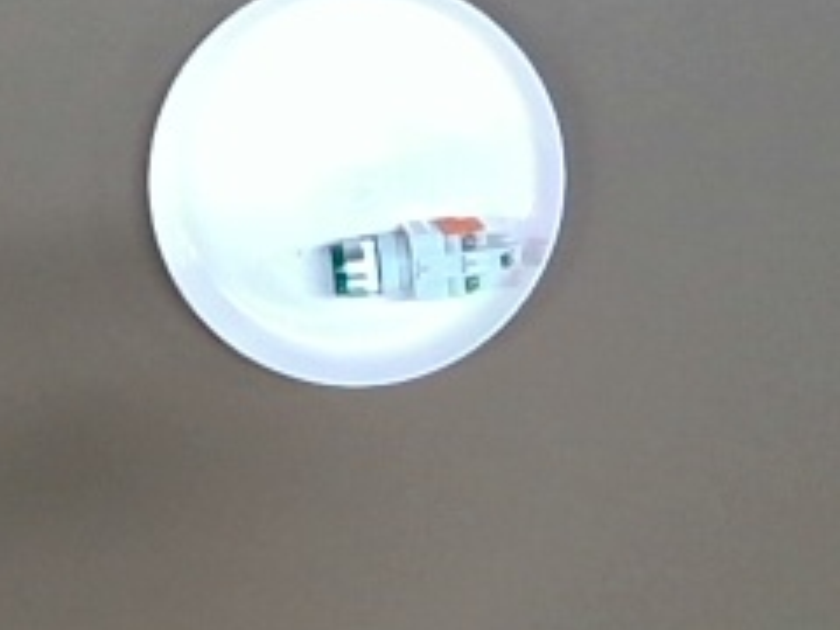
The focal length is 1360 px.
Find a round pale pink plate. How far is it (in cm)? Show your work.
Position in the image: (351, 176)
Edges: (148, 180), (565, 180)
Apparent span = 565 − 148 = 417 px
True span ≈ 18.7 cm
Distance = focal length × true span / apparent span = 1360 × 18.7 / 417 = 61.0 cm
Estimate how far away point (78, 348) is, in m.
0.63
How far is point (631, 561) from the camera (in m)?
0.64
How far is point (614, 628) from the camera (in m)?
0.65
